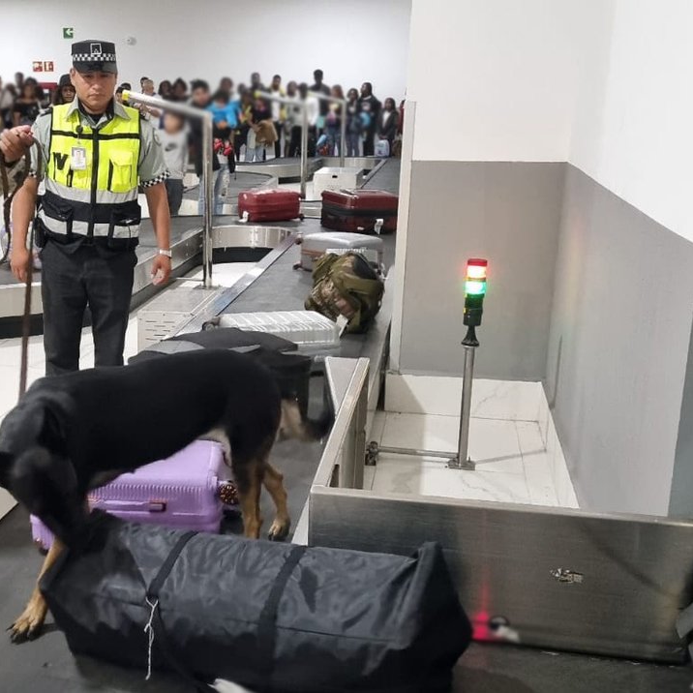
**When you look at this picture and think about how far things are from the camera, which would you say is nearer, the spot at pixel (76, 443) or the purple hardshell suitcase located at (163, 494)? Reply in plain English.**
It's the spot at pixel (76, 443).

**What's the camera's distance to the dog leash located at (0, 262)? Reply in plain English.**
That's 3.47 metres.

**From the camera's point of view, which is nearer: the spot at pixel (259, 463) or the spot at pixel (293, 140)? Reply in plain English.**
Pretty sure it's the spot at pixel (293, 140).

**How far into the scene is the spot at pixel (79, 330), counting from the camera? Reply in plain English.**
I'd estimate 3.48 metres.

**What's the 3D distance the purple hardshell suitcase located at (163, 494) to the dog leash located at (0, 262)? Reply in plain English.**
0.83 metres

